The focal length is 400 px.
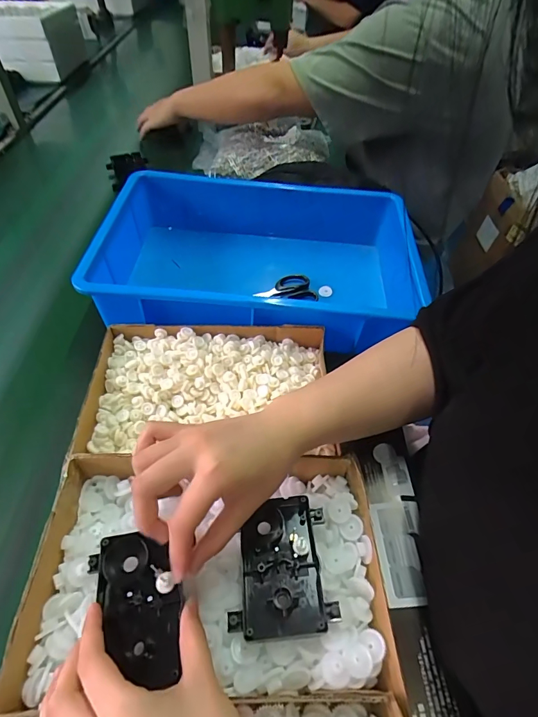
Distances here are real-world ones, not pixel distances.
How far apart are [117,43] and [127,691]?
151.4 cm

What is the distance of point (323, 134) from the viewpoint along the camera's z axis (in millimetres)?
788

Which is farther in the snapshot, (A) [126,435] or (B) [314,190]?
(B) [314,190]

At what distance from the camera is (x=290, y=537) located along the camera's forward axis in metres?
0.330

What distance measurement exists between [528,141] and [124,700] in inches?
77.84

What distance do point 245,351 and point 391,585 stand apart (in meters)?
0.272

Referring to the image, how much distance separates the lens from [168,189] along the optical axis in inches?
23.00

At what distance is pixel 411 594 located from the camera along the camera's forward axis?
341 mm

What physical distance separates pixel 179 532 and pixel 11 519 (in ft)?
0.721

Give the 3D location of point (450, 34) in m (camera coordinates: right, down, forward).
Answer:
(0.270, -0.483, 0.590)

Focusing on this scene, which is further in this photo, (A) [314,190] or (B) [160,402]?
(A) [314,190]

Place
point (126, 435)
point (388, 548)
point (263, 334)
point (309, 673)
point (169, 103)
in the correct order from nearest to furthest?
point (309, 673) < point (388, 548) < point (126, 435) < point (263, 334) < point (169, 103)

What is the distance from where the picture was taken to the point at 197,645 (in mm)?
260

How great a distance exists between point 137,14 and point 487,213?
4.192 feet

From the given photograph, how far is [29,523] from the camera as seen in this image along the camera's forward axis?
38.3 centimetres

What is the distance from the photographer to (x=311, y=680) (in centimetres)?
27.9

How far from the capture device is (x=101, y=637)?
255 millimetres

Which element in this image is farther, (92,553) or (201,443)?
(92,553)

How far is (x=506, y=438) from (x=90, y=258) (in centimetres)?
51.3

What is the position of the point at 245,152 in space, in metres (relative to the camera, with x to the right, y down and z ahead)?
(-0.042, -0.372, 0.714)

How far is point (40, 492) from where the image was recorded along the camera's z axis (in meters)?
0.400

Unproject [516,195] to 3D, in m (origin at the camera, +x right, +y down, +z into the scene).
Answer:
(0.761, -0.500, 1.217)

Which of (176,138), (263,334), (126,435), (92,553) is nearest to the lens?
(92,553)
